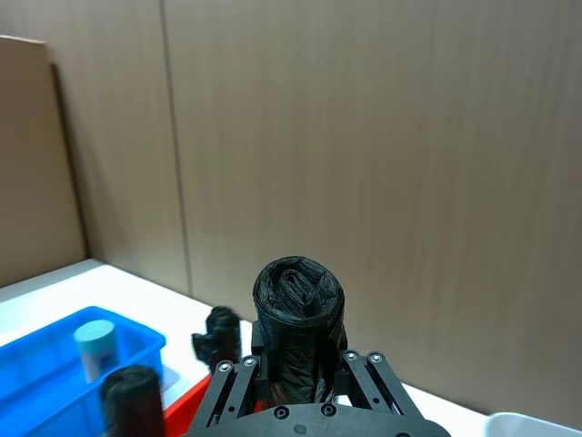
Where along the depth axis is the spot at (359, 256), counting from the camera (mm)? Roughly is fine.
The depth is 487 mm.
Quick one: depth of the spot at (329, 228) (mm)? Roughly is fine.
Its depth is about 505 mm.
How far into the scene is the spot at (513, 320), counting from the camera (mm)? Roughly is fine.
Depth: 393 mm.
What's the z-distance of the spot at (139, 369) from the camera (mm)? Roughly is fine.
Around 290 mm.
How far are the spot at (88, 106) and the spot at (359, 256) from each other (mm)? Roughly is fine.
Just about 663 mm.
